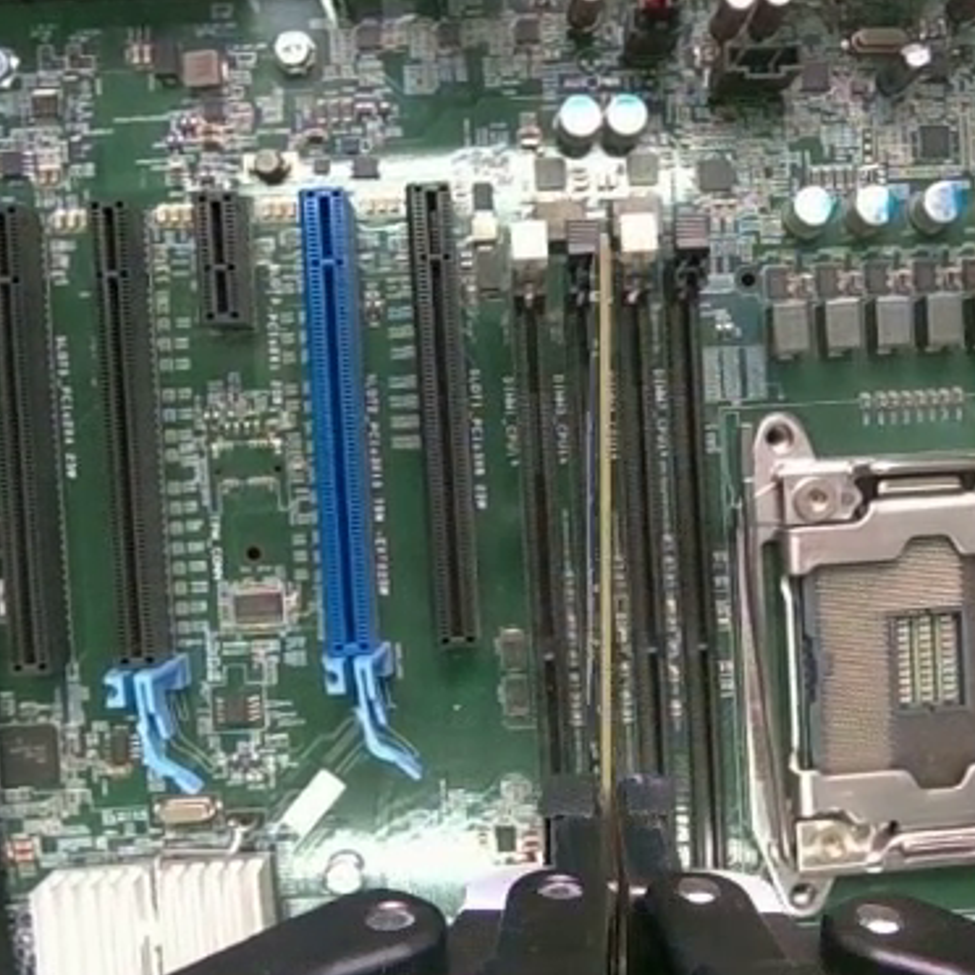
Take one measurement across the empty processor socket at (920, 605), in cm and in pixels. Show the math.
True size ≈ 8.3 cm
Edge pixels: (911, 458), (938, 863)
Apparent size = sqrt((938 - 911)^2 + (863 - 458)^2) = 406 px
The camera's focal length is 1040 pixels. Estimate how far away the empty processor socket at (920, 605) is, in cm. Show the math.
Depth = focal length * true size / apparent size = 1040 * 8.3 / 406 = 21.3 cm
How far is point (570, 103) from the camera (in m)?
0.201
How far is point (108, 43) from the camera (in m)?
0.204
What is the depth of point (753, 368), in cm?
21.0
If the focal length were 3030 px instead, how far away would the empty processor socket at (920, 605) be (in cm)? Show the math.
Depth = focal length * true size / apparent size = 3030 * 8.3 / 406 = 61.9 cm
